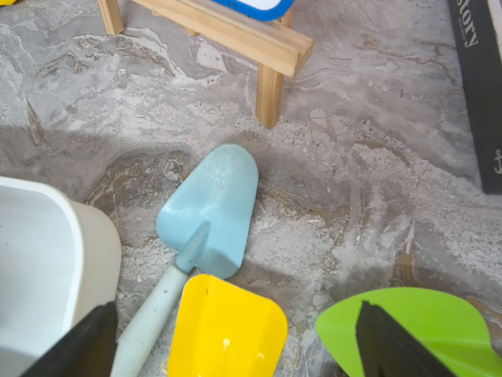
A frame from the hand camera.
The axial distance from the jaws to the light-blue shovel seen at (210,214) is 12.0 cm.
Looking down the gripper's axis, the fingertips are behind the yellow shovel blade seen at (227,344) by 6.0 cm.
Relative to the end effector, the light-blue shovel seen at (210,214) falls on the left.
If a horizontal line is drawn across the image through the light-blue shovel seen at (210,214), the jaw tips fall below it.
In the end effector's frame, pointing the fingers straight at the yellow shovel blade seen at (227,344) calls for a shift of 0.9 cm left and 10.7 cm down.
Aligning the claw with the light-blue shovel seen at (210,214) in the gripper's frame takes 2.4 cm left and 5.1 cm down.
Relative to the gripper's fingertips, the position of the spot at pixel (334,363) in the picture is lower.
